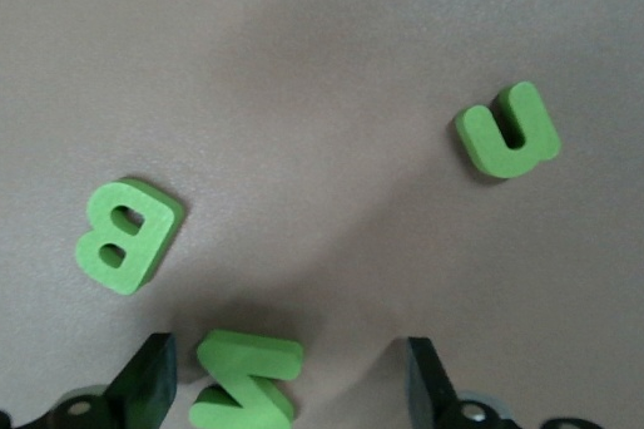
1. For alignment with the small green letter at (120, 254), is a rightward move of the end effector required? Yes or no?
no
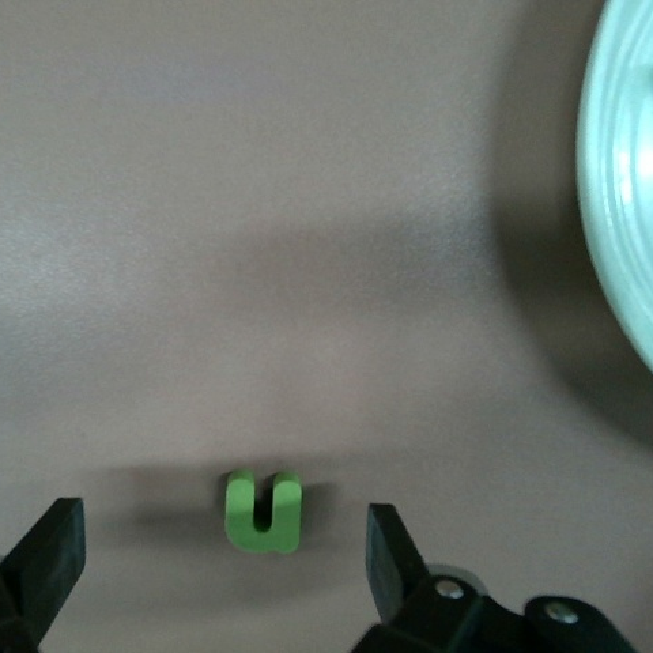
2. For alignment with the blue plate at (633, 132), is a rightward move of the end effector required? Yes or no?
yes
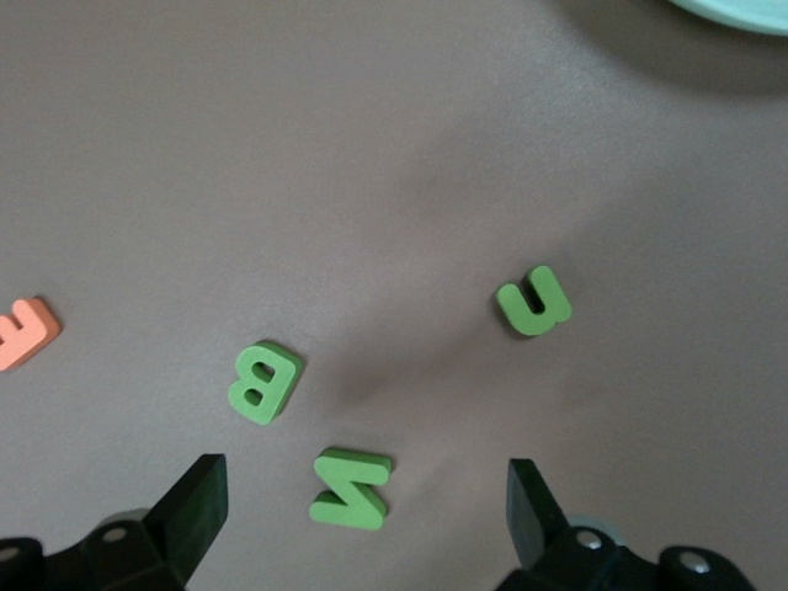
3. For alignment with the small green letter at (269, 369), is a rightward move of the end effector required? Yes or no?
no
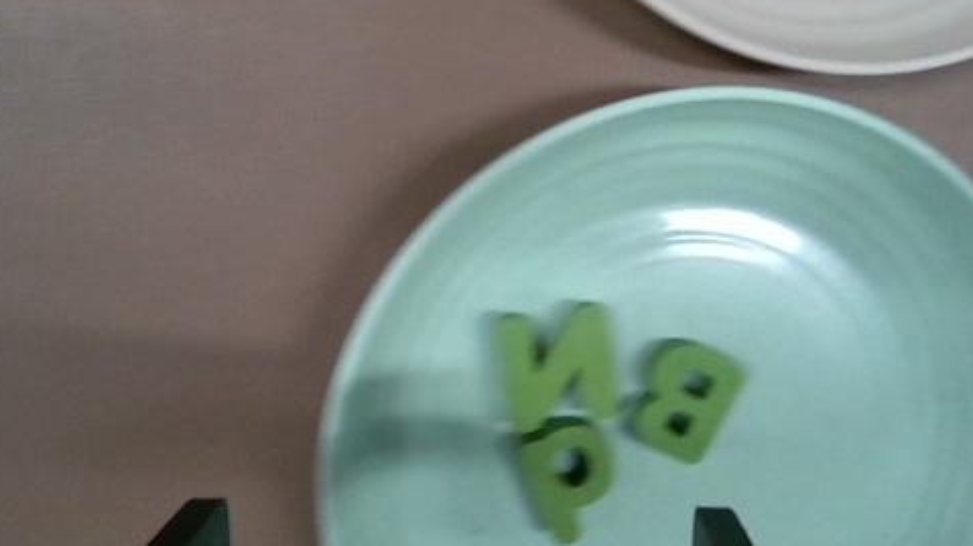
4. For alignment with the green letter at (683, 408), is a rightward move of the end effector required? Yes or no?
yes
